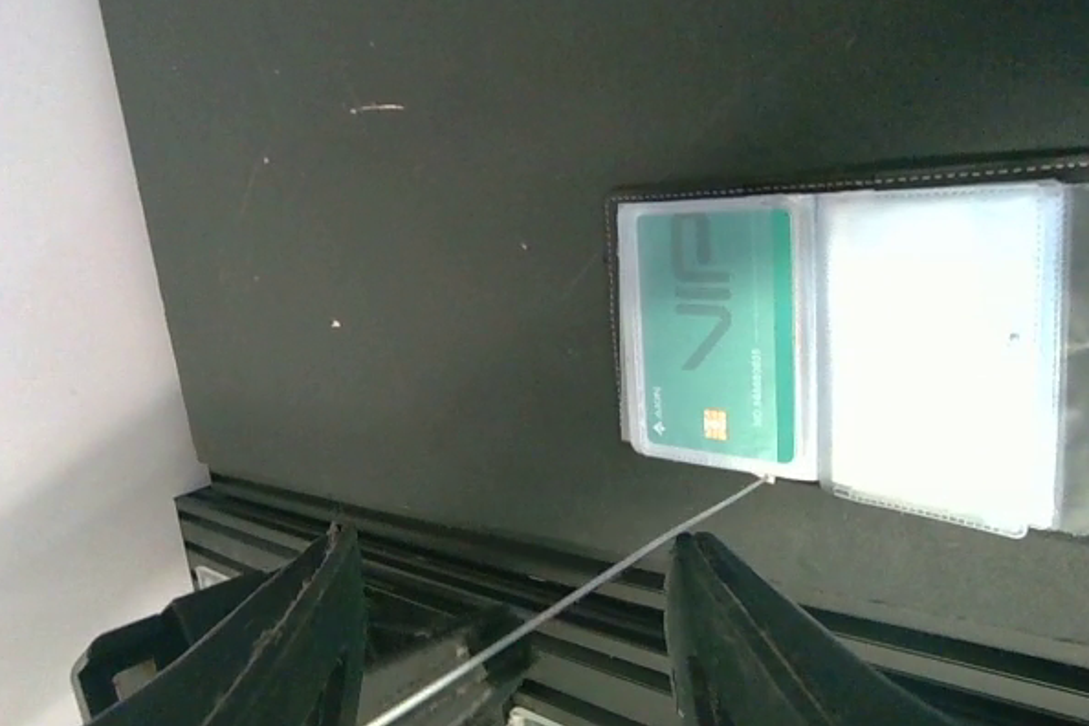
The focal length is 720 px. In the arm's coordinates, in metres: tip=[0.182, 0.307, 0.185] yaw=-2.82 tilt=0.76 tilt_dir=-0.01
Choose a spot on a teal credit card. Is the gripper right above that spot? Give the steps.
Teal credit card: at (715, 268)
Spot straight below the gripper: (879, 338)
Error right in the image ~ -0.052 m
Error up in the image ~ 0.015 m
Image right, in the arm's axes = (cos(yaw), sin(yaw)) = (cos(-2.82), sin(-2.82)) = (-0.949, -0.316)
Image up, in the arm's axes = (-sin(yaw), cos(yaw)) = (0.316, -0.949)
Move = error right * image right + error up * image up = -0.052 * (-0.949, -0.316) + 0.015 * (0.316, -0.949) = (0.054, 0.002) m
Target = tip + move = (0.182, 0.307) + (0.054, 0.002) = (0.236, 0.309) m
Length of the move = sqrt(0.054**2 + 0.002**2) = 0.054 m
Lined up (within 0.02 m)? 0.054 >= 0.02, so no
